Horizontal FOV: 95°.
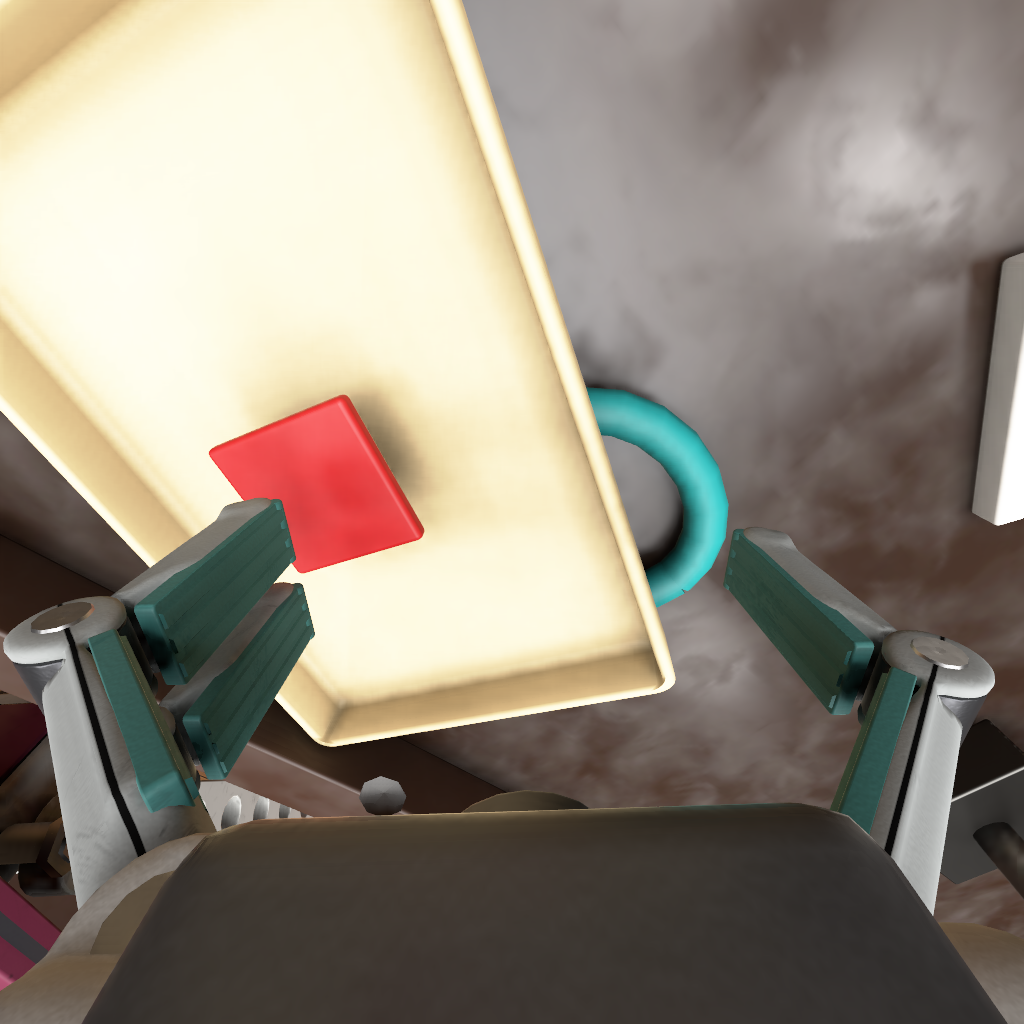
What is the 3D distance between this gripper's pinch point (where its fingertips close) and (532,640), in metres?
0.096

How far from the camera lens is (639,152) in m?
0.148

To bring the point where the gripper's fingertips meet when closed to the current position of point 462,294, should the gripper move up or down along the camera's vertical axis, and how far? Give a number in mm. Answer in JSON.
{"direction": "up", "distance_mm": 81}

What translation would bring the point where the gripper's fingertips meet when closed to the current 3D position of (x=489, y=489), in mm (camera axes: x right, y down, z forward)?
(-9, -23, 45)

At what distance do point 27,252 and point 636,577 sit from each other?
0.224 metres

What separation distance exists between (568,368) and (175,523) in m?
0.175

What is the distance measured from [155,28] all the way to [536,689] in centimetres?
24.5

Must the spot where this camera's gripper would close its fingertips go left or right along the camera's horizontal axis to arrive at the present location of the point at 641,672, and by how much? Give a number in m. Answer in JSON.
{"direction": "right", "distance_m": 0.055}

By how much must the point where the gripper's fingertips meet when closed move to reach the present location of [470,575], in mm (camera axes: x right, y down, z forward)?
(-18, 13, 67)

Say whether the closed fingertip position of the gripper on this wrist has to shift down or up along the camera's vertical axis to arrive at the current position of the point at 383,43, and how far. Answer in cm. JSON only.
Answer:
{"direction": "up", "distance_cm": 12.9}

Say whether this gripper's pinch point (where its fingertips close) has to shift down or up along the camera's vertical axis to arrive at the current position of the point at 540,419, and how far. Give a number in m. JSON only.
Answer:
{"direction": "up", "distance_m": 0.046}

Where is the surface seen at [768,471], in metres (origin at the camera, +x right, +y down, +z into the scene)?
(0.111, -0.018, 0.203)

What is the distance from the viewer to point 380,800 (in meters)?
0.024

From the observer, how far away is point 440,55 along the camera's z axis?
0.115 metres

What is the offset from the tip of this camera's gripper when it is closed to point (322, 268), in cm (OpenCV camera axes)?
(-5.8, -8.9, 1.0)

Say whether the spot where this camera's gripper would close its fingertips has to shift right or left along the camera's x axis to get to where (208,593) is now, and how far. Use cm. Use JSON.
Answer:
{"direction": "left", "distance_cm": 6.1}

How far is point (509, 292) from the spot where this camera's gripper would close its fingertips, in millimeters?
81

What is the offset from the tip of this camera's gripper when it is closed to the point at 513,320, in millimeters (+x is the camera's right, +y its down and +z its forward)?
(0, -74, 13)

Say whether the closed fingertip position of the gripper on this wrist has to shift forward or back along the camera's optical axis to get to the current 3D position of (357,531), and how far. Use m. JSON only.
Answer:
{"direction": "forward", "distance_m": 0.025}

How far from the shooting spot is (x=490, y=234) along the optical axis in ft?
0.438
